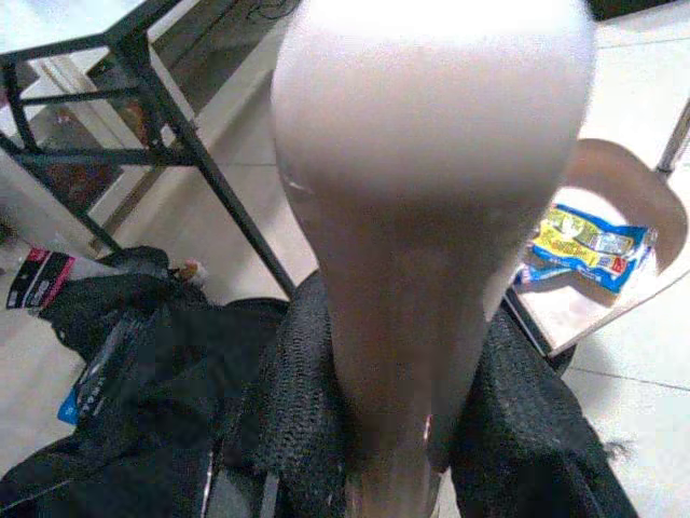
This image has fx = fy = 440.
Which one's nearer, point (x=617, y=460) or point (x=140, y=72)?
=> Point (x=140, y=72).
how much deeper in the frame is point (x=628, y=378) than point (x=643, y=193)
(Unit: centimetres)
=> 17.2 centimeters.
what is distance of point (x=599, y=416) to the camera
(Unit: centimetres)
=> 71.1 centimeters.
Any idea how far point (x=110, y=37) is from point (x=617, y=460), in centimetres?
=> 90.0 centimeters.
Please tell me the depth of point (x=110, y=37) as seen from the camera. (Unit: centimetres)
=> 50.9 centimeters.
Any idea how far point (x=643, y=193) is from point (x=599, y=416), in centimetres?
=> 37.0 centimeters.
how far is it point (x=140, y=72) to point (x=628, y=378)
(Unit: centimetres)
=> 87.2 centimeters.
